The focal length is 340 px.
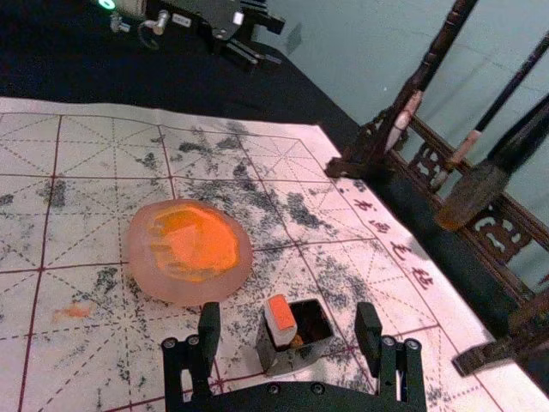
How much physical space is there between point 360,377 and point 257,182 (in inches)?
8.52

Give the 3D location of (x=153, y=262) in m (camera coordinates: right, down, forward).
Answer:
(-0.084, 0.040, 0.239)

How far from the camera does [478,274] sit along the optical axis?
1.182ft

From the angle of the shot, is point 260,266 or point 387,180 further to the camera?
point 387,180

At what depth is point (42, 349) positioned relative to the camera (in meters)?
0.188

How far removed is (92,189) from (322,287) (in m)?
0.215

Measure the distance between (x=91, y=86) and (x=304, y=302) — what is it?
15.25 inches

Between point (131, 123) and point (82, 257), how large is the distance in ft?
0.647

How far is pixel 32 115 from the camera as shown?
0.342 metres

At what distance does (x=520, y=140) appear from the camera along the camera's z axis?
0.253 metres

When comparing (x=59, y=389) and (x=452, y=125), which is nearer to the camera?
(x=59, y=389)

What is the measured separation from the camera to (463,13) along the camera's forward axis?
31.6 centimetres

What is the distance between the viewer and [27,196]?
263 millimetres

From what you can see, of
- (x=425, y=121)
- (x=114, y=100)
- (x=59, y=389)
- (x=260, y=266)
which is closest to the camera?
(x=59, y=389)

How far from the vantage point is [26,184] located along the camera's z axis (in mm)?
273

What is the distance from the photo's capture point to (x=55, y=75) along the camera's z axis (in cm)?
41.5

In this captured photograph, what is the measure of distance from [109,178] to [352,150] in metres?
0.274

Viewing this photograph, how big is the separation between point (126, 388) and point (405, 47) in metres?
0.558

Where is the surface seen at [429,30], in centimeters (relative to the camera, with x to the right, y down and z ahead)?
(22.5, -25.2, 48.0)

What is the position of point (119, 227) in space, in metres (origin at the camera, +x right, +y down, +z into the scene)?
(-0.122, 0.017, 0.269)

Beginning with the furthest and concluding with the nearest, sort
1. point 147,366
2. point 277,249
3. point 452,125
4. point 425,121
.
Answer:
point 425,121, point 452,125, point 277,249, point 147,366

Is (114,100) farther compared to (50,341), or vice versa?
(114,100)

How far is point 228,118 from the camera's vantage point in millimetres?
471
